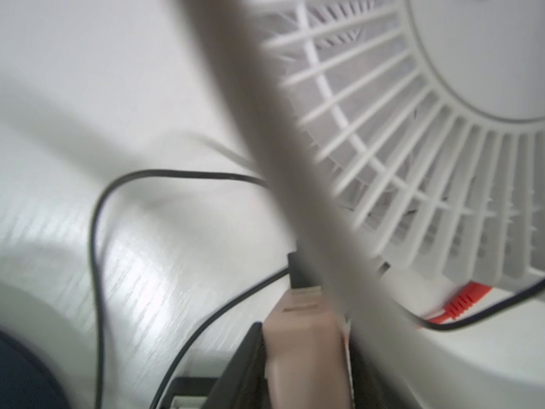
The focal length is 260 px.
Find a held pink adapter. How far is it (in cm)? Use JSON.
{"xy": [299, 354], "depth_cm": 7.0}
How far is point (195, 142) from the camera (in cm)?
11.1
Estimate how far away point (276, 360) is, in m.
0.071
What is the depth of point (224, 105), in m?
0.110
